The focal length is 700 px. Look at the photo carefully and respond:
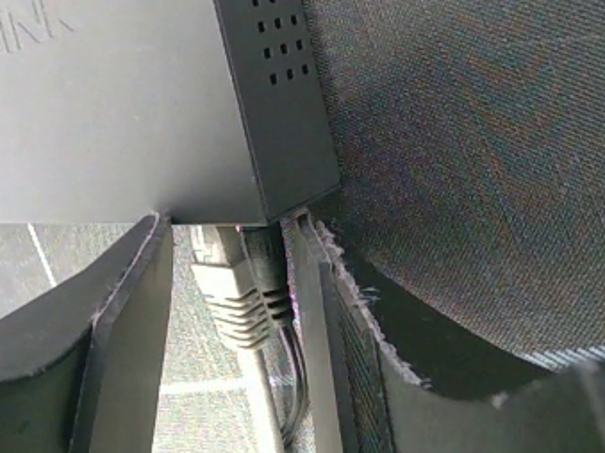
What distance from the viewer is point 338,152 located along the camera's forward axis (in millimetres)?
145

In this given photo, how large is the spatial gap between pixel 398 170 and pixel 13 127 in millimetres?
100

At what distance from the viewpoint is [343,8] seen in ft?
0.433

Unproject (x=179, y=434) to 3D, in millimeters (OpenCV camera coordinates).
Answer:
(-38, 63, 217)

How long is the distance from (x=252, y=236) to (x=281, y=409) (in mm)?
56

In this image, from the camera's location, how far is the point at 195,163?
135 millimetres

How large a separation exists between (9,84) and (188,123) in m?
0.062

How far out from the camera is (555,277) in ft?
0.416

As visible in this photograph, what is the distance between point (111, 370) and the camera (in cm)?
8.4

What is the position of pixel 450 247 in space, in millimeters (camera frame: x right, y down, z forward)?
(28, 4, 137)

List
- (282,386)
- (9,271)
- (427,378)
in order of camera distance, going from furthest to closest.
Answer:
1. (9,271)
2. (282,386)
3. (427,378)

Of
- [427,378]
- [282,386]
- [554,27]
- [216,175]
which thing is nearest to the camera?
[427,378]

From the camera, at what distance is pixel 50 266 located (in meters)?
0.234

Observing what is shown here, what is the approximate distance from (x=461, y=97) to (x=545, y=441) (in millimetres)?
92

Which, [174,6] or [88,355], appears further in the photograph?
[174,6]

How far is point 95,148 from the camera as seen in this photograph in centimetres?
15.4

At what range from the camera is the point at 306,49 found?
13.6 cm

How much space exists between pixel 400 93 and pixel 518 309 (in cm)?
4.5

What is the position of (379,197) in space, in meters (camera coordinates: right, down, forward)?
(0.015, -0.006, 0.143)

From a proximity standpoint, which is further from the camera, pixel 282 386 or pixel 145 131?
pixel 282 386

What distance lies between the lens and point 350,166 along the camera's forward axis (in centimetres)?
14.4
